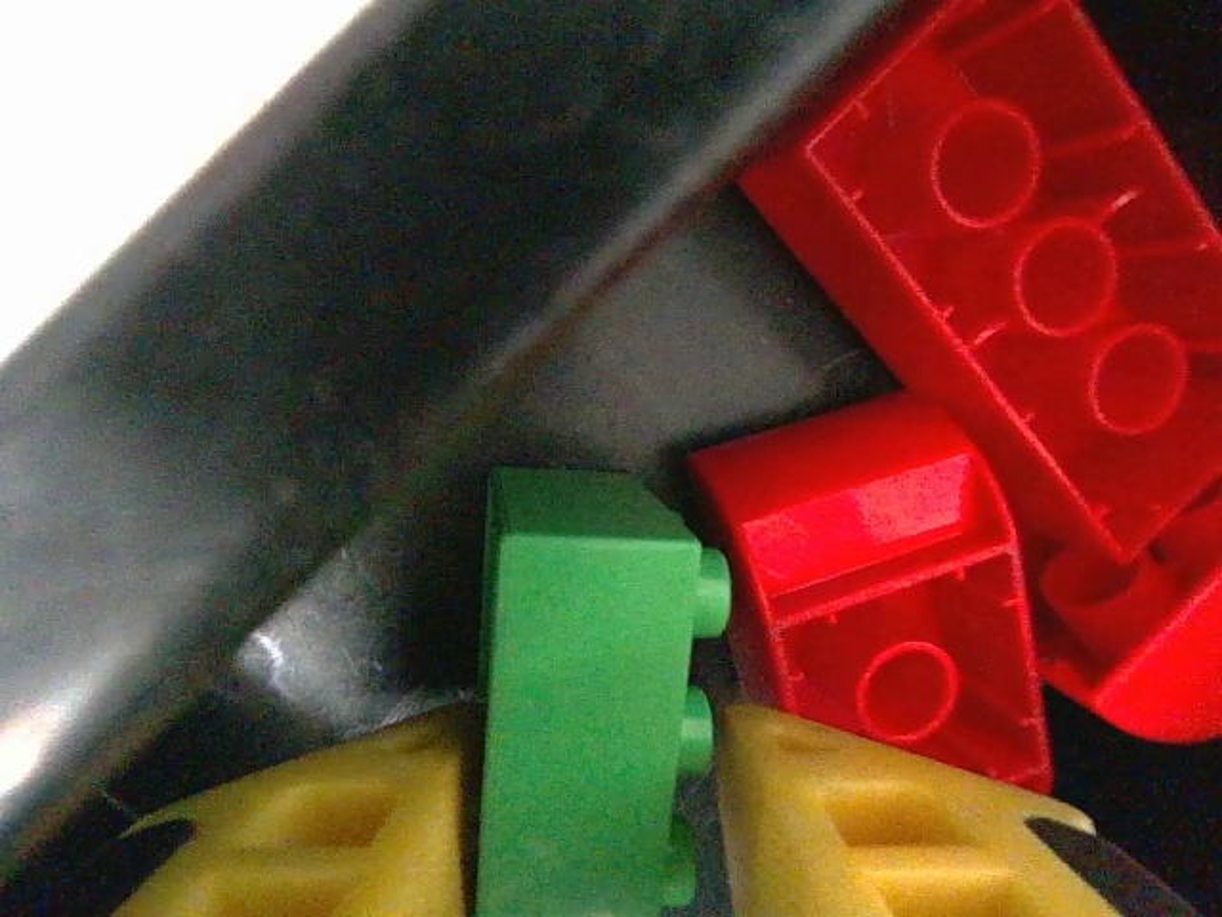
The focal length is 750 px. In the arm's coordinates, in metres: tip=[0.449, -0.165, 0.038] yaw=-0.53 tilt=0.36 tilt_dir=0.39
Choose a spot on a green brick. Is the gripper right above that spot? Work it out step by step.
Green brick: pixel (571, 614)
Spot straight below the gripper: (606, 744)
Offset right in the picture ≈ -0.007 m
Offset up in the picture ≈ 0.026 m
Picture right, in the arm's axes = (cos(yaw), sin(yaw)) = (cos(-0.53), sin(-0.53)) = (0.863, -0.506)
Picture up, in the arm's axes = (-sin(yaw), cos(yaw)) = (0.506, 0.863)
Move = offset right × picture right + offset up × picture up = -0.007 × (0.863, -0.506) + 0.026 × (0.506, 0.863) = (0.007, 0.026) m
New position = tip + move = (0.449, -0.165) + (0.007, 0.026) = (0.456, -0.139) m
Length of the move = √(0.007² + 0.026²) = 0.027 m
Lined up (within 0.02 m)? 0.027 ≥ 0.02, so no
